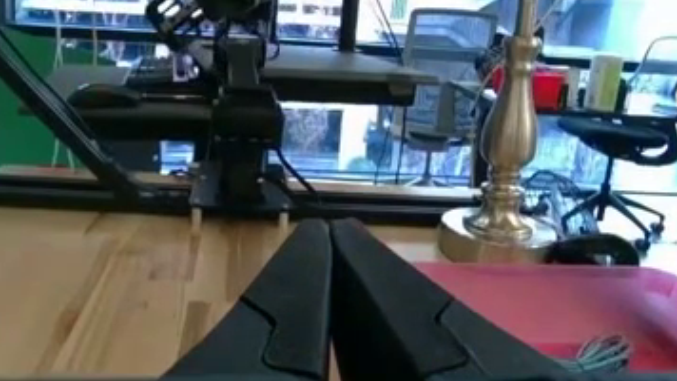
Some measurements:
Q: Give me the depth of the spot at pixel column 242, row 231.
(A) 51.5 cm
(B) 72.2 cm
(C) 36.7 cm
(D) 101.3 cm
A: B
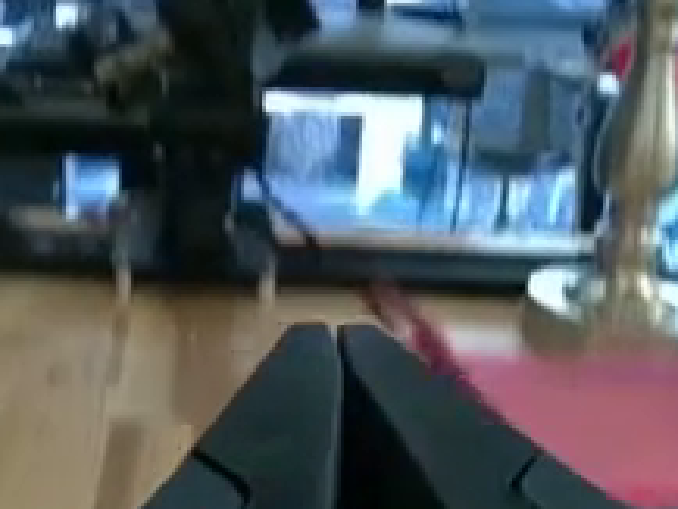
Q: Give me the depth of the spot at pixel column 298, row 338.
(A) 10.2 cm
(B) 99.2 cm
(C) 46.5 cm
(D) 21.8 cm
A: A
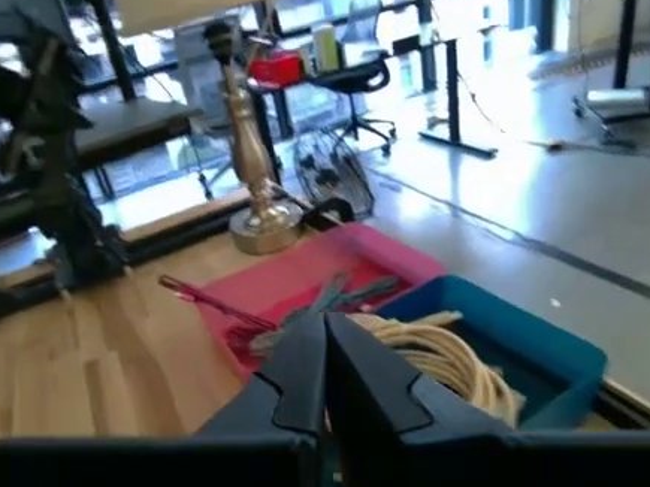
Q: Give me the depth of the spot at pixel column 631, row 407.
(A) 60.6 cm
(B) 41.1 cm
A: B
